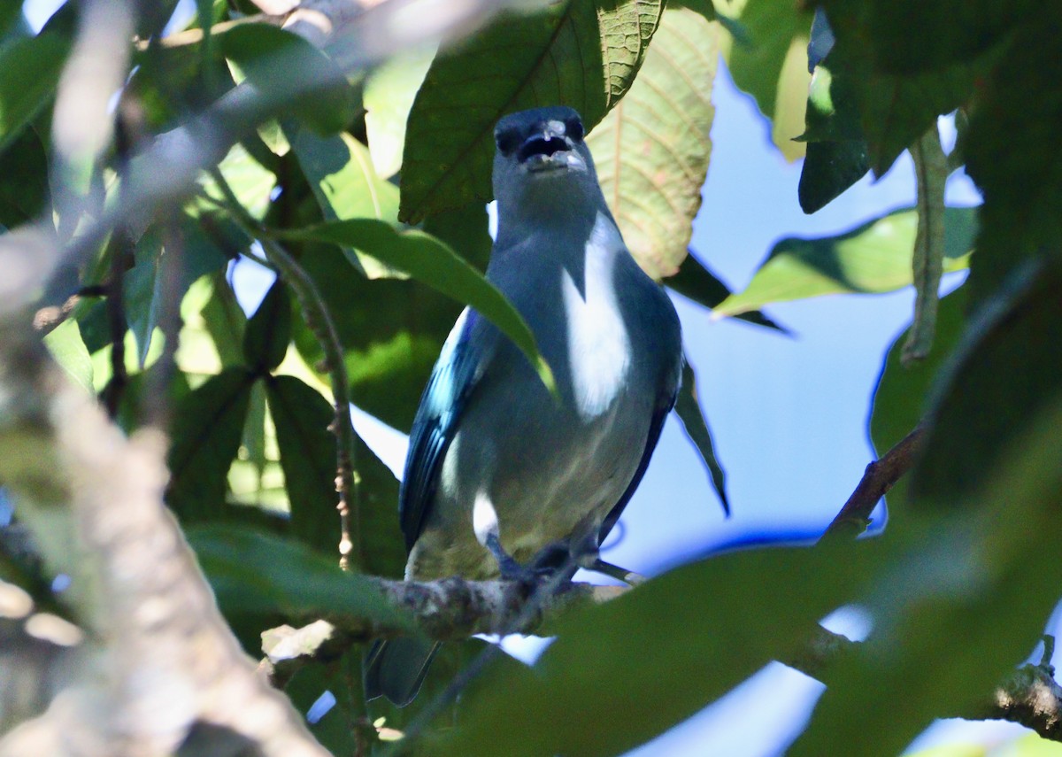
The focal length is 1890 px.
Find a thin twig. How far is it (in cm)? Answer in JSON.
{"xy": [334, 372], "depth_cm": 41.7}
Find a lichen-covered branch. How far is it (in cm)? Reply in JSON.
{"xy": [428, 618], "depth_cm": 43.9}
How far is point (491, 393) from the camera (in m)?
0.62
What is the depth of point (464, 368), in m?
0.61
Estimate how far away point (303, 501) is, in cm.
58.5
